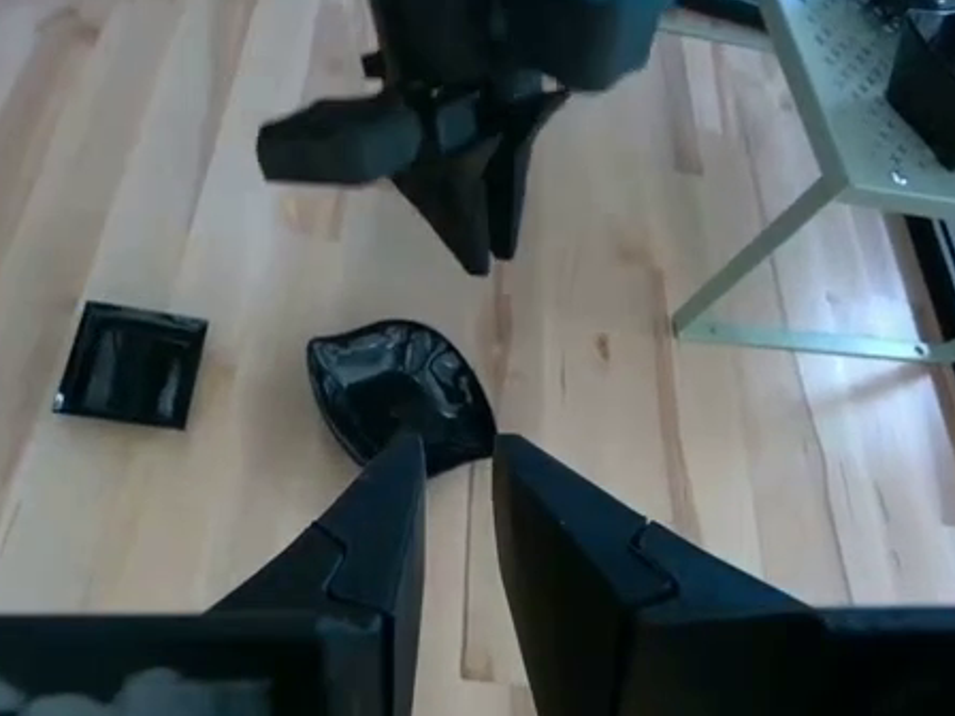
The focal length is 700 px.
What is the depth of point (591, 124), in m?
0.522
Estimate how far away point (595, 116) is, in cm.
52.7
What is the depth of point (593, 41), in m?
0.226
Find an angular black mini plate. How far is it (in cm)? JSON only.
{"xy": [128, 376], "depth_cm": 34.7}
